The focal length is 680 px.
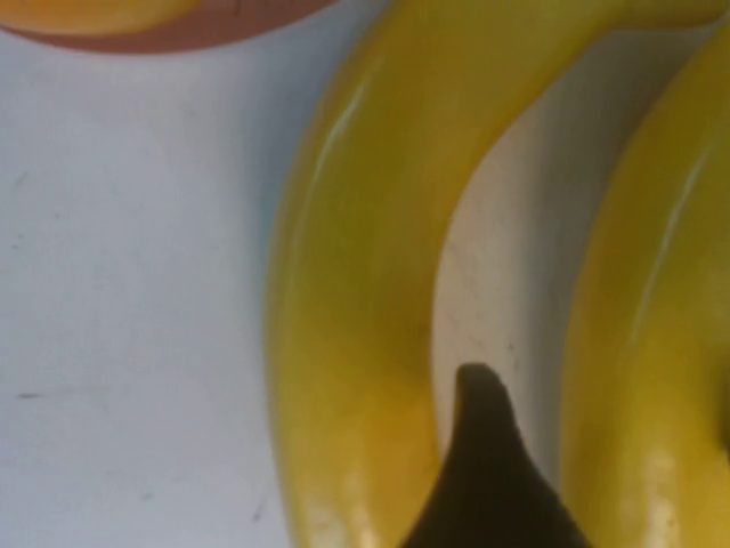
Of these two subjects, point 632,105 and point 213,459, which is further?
point 213,459

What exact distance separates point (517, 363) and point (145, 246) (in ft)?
0.309

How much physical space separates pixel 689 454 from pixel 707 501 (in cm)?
1.1

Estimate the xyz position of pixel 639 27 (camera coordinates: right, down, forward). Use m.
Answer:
(0.059, -0.053, 0.144)

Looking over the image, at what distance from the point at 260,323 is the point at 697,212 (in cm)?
9.8

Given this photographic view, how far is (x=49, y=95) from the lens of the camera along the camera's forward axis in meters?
0.167

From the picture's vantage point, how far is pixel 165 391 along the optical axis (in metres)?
0.173

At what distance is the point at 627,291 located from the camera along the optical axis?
0.137 meters

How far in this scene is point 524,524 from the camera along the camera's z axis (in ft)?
0.222

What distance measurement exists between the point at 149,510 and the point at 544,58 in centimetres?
14.3

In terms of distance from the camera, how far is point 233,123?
0.532ft

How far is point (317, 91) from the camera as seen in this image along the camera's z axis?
15.8cm

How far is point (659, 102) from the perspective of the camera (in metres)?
0.143

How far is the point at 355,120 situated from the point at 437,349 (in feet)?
0.197

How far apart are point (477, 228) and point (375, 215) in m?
0.035

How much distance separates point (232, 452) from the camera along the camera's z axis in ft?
0.570

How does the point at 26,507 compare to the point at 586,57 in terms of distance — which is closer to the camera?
the point at 586,57

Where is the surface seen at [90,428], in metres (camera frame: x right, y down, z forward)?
(-0.068, 0.038, 0.177)

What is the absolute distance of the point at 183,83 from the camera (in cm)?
16.2

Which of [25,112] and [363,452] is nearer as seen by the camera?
[363,452]

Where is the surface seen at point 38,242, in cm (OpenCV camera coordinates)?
(-7.9, -1.0, 17.2)
